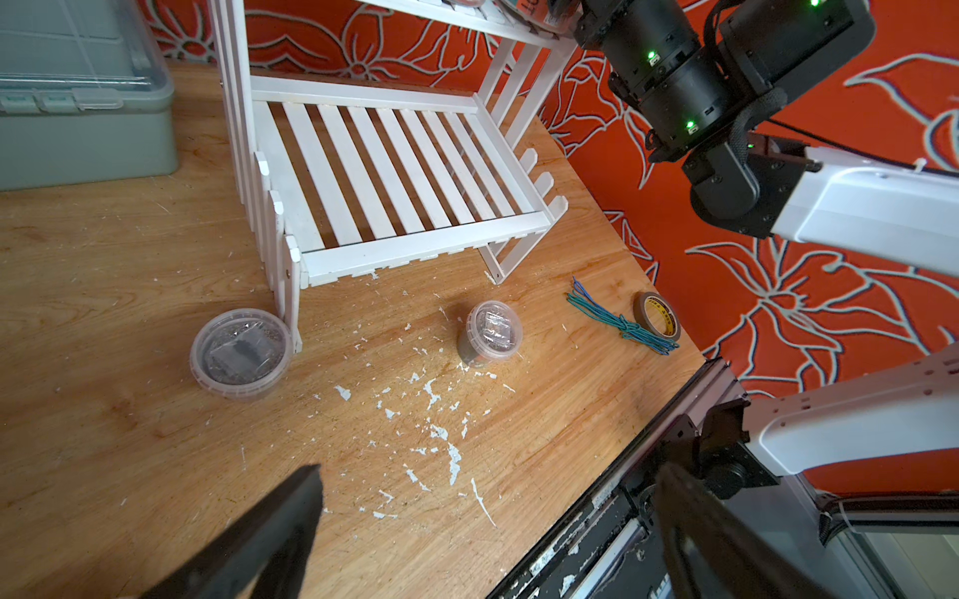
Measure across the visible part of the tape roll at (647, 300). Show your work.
True size ~ 10.4 cm
Opposite edges: (637, 297), (678, 339)
Size in pixels = sqrt((678 - 637)**2 + (339 - 297)**2) = 59 px
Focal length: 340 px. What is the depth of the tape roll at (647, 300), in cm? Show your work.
Depth = focal length * true size / size in pixels = 340 * 10.4 / 59 = 59.9 cm
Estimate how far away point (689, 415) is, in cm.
57.1
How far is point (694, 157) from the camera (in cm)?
27.5
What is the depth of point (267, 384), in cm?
27.7
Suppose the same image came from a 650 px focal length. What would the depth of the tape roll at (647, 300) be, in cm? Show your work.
Depth = focal length * true size / size in pixels = 650 * 10.4 / 59 = 114.6 cm
